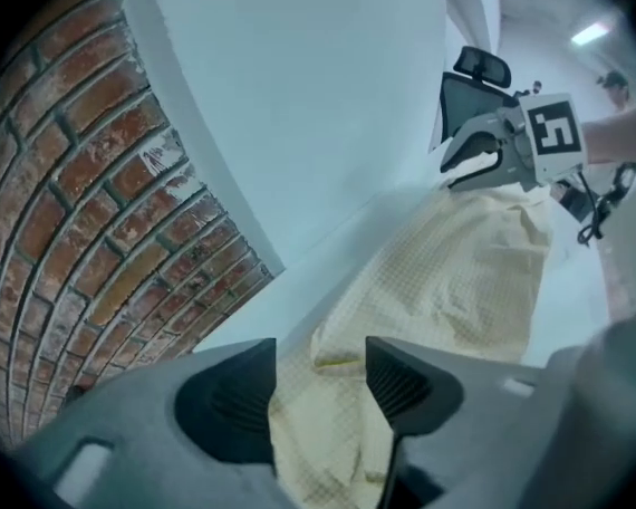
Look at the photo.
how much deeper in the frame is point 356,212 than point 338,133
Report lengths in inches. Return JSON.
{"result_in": 4.0}
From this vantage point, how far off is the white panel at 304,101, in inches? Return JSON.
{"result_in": 3.7}
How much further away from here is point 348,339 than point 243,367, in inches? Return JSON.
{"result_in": 3.4}
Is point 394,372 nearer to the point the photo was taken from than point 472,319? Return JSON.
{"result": true}
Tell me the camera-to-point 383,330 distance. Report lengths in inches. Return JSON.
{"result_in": 5.7}
